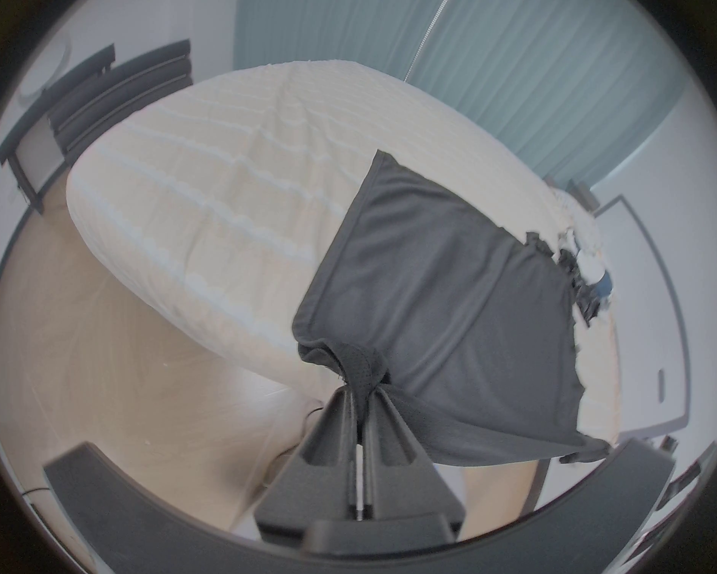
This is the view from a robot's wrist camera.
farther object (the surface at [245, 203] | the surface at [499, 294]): the surface at [499, 294]
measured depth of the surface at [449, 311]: 21.5 cm
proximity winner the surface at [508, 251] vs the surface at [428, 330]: the surface at [428, 330]
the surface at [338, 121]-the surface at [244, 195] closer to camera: the surface at [244, 195]
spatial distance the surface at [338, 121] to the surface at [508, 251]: 42.0 cm
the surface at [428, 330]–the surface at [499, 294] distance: 15.9 cm
